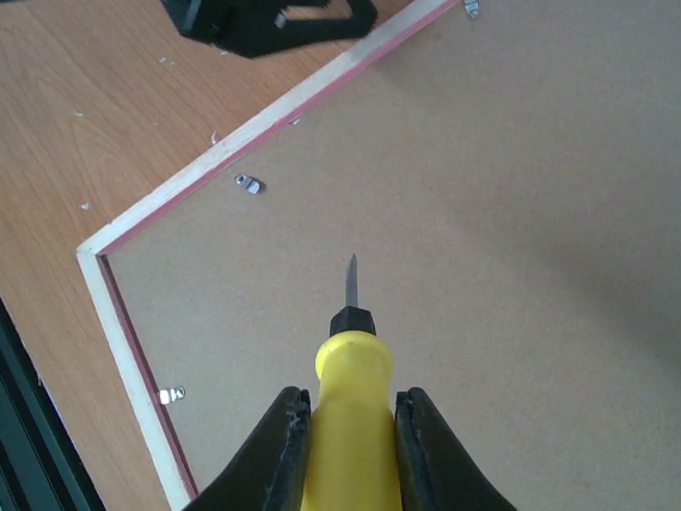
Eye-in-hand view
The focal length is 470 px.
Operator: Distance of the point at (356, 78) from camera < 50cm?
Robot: yes
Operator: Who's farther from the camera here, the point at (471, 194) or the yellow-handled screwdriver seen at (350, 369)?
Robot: the point at (471, 194)
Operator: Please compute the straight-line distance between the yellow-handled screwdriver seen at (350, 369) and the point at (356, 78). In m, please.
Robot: 0.240m
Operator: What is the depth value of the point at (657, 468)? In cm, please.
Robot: 21.6cm
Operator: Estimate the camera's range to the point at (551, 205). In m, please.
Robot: 0.248m
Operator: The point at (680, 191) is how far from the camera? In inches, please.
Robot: 9.2in
